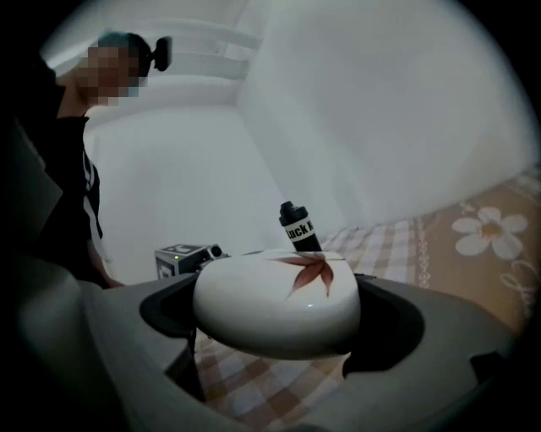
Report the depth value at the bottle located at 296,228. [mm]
340 millimetres
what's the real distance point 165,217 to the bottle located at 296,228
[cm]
54.7 centimetres
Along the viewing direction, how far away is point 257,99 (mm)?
605 millimetres
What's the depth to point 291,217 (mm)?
342 millimetres
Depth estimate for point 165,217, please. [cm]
46.3 centimetres
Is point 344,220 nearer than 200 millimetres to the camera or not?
No
